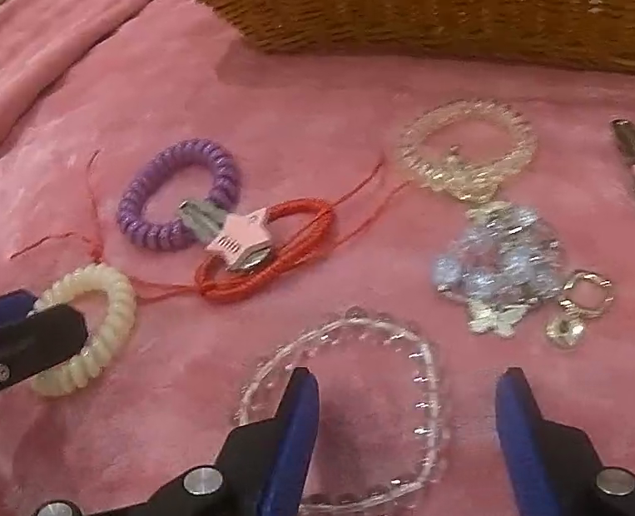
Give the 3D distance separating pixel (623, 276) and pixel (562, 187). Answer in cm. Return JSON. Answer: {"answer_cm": 4.0}
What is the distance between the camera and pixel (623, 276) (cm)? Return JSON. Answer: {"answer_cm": 12.8}
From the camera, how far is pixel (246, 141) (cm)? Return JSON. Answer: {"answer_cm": 21.4}
